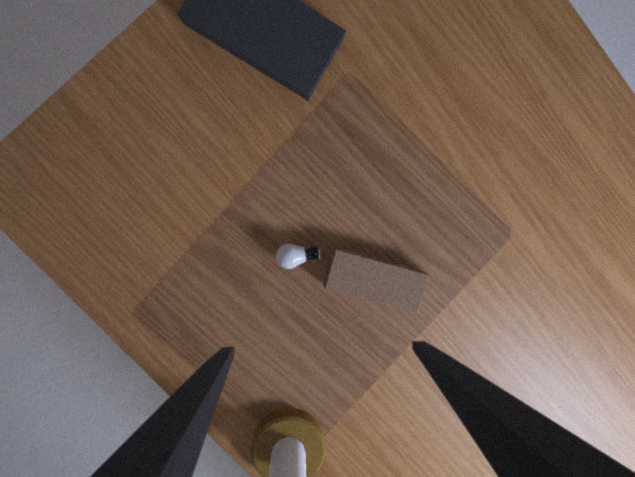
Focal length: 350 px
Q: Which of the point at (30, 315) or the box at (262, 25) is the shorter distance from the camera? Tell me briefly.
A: Closer: the box at (262, 25)
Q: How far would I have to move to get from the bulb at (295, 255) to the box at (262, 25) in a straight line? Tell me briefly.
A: My estimate is 24.8 centimeters.
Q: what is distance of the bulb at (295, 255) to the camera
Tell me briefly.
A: Its depth is about 38.7 centimeters.
